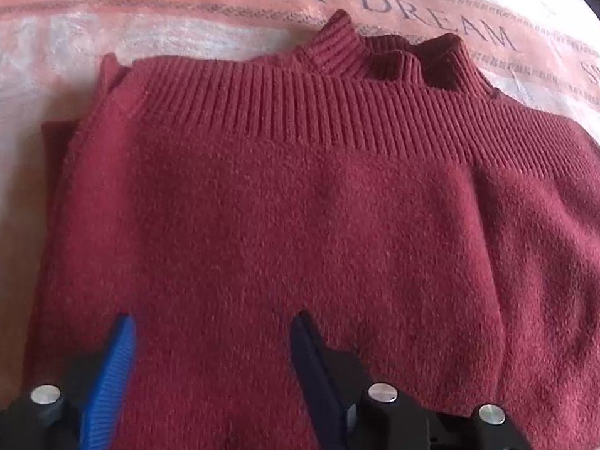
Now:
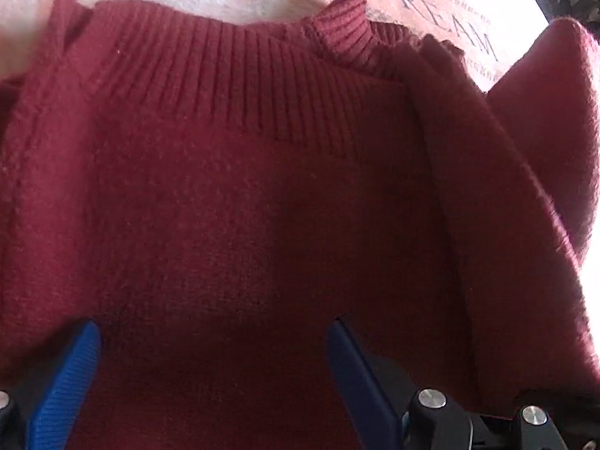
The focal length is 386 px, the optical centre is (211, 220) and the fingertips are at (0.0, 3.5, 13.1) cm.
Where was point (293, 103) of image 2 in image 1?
[288, 111]
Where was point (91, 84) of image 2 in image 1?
[125, 118]
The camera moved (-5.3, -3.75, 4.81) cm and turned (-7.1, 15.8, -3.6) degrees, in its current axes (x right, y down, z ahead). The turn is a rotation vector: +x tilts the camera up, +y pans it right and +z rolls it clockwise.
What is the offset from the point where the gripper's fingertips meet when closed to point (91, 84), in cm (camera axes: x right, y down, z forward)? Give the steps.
In image 1: (125, 118)
Lens distortion: large, but it mostly cancels out here
Without the rotation = (125, 118) rotated by (7.1, -15.8, 3.6) degrees = (5, 40)
Disparity in x = 5 − 91 = -86 px
Pixels from centre = 5 − 211 = -206 px
Depth = (focal length × move right − pixels from centre × move ahead) ÷ disparity = (386 × (-5.3) − (-206) × 4.81) ÷ (-86) = (-2045.8 − (-990.86)) ÷ (-86) = -1054.94 ÷ (-86) = 12.3 cm
Right of the camera ≈ -4.2 cm
Down from the camera ≈ -4.7 cm
From the fingertips = (right, down, depth) − fingertips = (-4.2, -4.7, 12.3) − (0.0, 3.5, 13.1) = (-4.2, -8.2, -0.8) cm
Would the fingertips close on that exact spot? no
